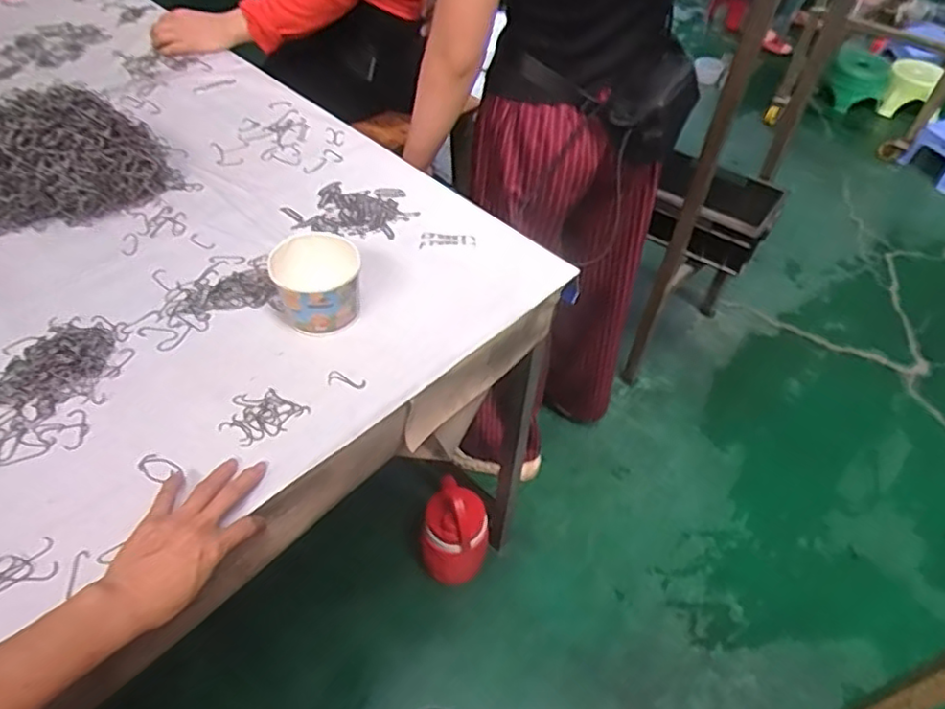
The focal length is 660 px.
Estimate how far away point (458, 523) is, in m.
1.190
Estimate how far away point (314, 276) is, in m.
0.657
